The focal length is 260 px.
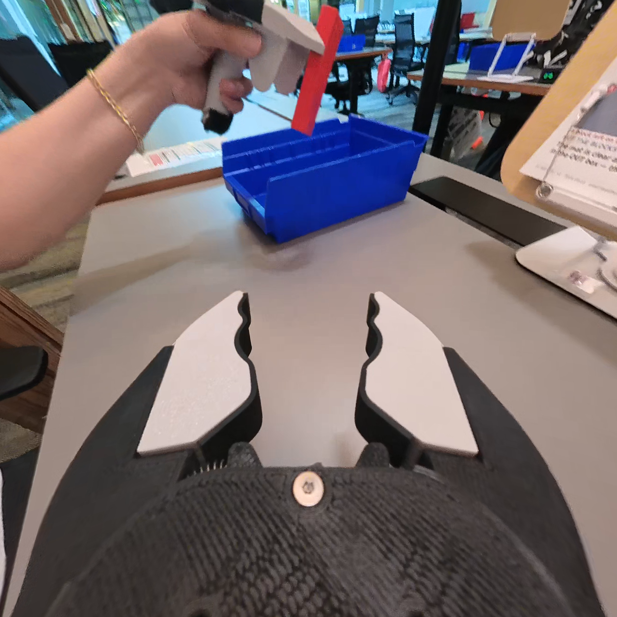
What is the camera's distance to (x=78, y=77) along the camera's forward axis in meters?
2.209

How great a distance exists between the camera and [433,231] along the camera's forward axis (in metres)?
0.410

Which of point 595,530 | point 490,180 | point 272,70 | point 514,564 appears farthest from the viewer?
point 490,180

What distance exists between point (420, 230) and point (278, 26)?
0.305 m

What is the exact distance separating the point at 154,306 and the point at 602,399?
1.535 feet

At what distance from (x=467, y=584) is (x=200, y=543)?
0.042m

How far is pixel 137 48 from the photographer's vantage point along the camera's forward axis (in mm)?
242

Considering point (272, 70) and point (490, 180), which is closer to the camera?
point (272, 70)

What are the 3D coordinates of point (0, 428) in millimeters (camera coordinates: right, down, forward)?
(-1177, 460, 990)

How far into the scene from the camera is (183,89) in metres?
0.273

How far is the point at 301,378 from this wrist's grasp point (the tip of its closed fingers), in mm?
130

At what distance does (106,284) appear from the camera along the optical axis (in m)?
0.364

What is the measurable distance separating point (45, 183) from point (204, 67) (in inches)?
7.86

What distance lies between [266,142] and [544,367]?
1.765 feet

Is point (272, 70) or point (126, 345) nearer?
point (272, 70)

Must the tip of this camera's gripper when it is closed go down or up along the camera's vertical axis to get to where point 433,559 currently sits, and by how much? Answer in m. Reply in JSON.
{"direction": "down", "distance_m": 0.048}

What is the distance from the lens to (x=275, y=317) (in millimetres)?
307

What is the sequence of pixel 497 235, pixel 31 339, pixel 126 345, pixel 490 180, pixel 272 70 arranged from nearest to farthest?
pixel 272 70
pixel 126 345
pixel 497 235
pixel 490 180
pixel 31 339

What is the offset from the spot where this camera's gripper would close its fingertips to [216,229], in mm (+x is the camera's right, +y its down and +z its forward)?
(-162, -130, 307)

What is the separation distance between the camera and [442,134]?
209.3 cm

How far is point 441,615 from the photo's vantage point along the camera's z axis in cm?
3.7

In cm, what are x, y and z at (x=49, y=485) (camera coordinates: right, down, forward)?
(-20.1, 13.7, 20.0)

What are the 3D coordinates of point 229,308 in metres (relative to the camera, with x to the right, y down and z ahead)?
(-0.033, 0.000, 0.110)

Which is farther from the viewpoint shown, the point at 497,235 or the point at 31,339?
the point at 31,339

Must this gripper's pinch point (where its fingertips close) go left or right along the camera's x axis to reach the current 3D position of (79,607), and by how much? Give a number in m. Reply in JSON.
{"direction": "left", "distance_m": 0.033}

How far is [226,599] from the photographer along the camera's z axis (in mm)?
38

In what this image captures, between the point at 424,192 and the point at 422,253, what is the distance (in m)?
0.201
